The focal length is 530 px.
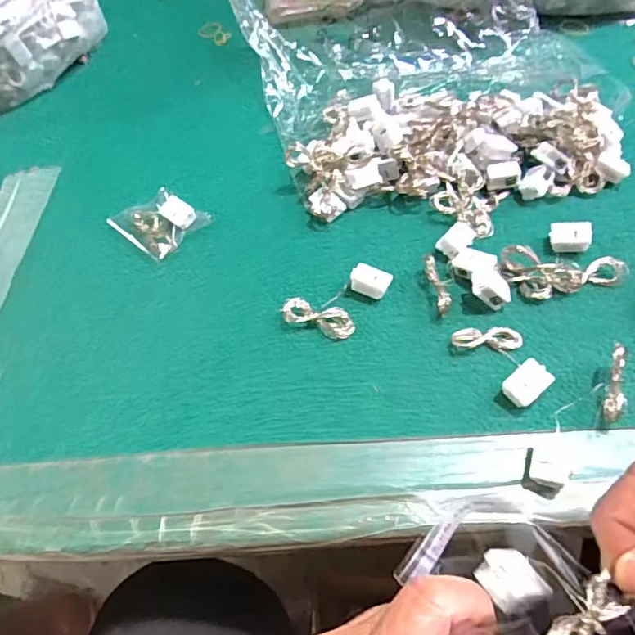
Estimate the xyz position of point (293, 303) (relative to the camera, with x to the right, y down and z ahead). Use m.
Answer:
(-0.018, -0.010, 0.386)

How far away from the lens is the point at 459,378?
13.88 inches

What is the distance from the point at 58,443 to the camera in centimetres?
34.5

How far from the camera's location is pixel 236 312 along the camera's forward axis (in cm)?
39.9

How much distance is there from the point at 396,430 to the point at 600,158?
0.288m

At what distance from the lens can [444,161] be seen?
439 millimetres

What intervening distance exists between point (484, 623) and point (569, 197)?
353 mm

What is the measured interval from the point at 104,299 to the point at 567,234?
0.357 meters

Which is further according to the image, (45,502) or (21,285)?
(21,285)

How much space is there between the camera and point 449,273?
39.6 centimetres

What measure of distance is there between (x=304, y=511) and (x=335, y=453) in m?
0.040

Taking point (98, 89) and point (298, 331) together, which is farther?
point (98, 89)

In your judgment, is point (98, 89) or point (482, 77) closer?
point (482, 77)

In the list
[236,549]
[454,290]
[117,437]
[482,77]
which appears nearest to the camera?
[236,549]

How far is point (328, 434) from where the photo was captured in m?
0.339

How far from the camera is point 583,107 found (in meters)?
0.434

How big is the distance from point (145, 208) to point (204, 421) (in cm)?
20.9

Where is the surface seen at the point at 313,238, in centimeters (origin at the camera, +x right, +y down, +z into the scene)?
(-0.3, -6.5, 43.4)

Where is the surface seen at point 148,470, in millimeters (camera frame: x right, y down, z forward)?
(-106, 96, 332)

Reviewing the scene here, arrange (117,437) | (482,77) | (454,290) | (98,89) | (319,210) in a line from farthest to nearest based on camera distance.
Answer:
(98,89) > (482,77) > (319,210) > (454,290) > (117,437)

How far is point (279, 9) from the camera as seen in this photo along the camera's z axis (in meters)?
0.628

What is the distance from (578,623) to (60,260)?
0.422 m

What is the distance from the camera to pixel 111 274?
42.7cm
